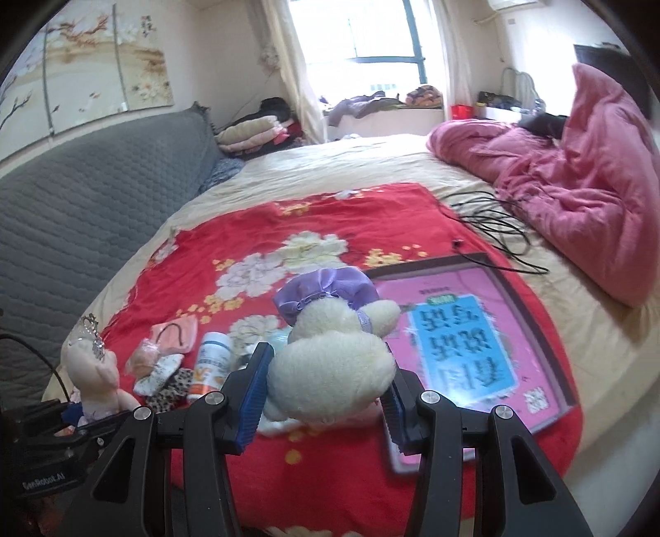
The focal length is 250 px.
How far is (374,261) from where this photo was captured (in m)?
0.475

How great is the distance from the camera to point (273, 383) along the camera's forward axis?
0.097m

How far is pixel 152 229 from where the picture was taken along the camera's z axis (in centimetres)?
92.7

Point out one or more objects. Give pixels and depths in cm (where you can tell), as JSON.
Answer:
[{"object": "purple bonnet", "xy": [328, 286], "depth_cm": 13.3}, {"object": "pink quilt", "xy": [578, 178]}, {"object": "pink-covered book", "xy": [466, 335], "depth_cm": 30.3}, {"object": "grey quilted headboard", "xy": [83, 198]}]

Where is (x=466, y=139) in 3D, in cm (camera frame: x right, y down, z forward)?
(56.9, -57.6, 78.9)

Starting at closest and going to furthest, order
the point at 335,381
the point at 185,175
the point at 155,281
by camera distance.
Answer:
the point at 335,381, the point at 155,281, the point at 185,175

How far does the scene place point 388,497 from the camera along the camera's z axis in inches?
6.98

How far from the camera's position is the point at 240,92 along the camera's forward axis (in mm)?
2040

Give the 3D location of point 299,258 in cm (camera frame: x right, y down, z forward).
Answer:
(-5.2, -5.0, 52.8)

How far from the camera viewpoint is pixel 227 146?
170.1 centimetres

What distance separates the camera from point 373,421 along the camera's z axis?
0.237 metres

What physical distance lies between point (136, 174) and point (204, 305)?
90.8 cm

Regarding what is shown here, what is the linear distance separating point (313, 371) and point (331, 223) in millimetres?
558

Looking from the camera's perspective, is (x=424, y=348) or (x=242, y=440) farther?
(x=424, y=348)

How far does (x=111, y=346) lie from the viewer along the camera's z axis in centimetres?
40.4

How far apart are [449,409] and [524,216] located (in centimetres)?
65.7

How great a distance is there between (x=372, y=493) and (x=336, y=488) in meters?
0.036
